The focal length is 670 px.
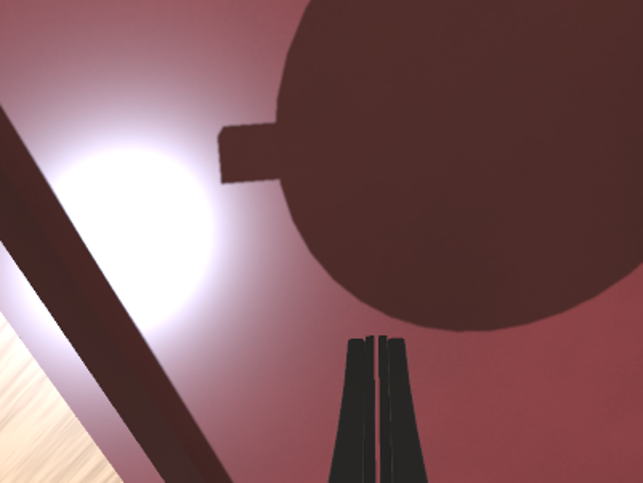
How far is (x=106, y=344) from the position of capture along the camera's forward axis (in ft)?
0.44

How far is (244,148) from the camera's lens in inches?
4.75

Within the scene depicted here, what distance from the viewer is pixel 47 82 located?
4.54 inches

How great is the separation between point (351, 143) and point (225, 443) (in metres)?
0.07

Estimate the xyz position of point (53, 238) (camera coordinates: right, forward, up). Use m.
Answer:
(-0.048, 0.128, 0.001)

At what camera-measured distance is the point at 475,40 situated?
11.3 centimetres

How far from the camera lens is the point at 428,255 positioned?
0.431 feet

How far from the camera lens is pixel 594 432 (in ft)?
0.50

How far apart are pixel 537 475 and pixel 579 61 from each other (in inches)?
3.92

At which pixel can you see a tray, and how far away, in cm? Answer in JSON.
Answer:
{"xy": [395, 166], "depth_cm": 12.3}

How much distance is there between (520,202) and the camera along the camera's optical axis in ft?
0.41

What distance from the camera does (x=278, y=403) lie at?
14.6 centimetres

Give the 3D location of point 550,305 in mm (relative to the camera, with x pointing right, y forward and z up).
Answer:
(49, 137, -14)
